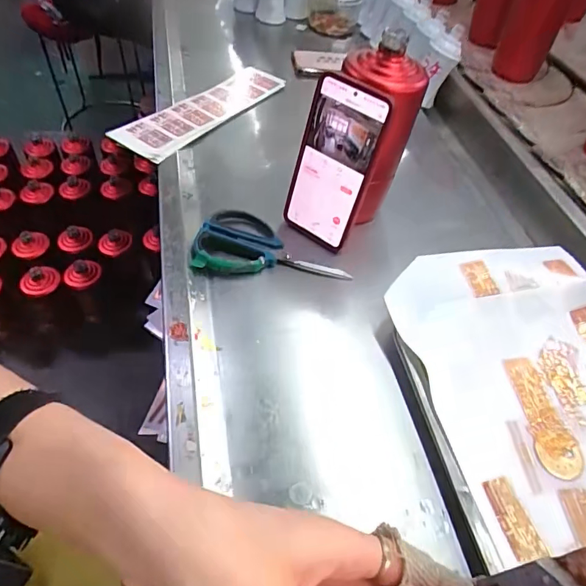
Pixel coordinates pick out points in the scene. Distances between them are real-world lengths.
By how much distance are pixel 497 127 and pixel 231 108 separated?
390mm

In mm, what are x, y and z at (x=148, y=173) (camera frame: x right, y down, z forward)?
(-367, -304, 1170)

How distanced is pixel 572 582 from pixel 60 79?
1.93 metres

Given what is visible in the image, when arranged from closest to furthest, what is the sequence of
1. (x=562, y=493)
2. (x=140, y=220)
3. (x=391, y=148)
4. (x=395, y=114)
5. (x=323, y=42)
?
(x=562, y=493)
(x=395, y=114)
(x=391, y=148)
(x=323, y=42)
(x=140, y=220)

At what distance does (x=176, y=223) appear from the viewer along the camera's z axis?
49.2 centimetres

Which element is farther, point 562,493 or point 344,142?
point 344,142

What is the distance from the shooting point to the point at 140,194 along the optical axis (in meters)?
1.17

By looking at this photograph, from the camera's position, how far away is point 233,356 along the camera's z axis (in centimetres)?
41.7

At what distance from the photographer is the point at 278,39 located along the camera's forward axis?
983mm

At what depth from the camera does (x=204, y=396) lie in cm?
38.4

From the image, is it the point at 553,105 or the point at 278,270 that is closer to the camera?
the point at 278,270

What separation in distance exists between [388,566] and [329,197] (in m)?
0.35

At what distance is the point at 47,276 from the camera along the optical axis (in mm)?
967

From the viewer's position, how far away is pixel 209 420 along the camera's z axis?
0.38m

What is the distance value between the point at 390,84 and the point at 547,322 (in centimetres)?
27.9

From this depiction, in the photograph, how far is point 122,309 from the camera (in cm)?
106.5

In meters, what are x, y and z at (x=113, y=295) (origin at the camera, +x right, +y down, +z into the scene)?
(-0.412, 0.005, 1.060)

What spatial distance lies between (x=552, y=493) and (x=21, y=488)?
1.204 ft

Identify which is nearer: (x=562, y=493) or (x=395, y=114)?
(x=562, y=493)

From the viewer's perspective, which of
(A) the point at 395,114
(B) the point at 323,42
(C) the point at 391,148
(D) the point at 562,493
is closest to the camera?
(D) the point at 562,493

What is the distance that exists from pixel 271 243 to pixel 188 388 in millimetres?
187

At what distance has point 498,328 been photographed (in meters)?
0.45

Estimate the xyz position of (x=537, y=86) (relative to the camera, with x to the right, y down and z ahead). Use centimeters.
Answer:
(42.9, -36.2, 80.9)
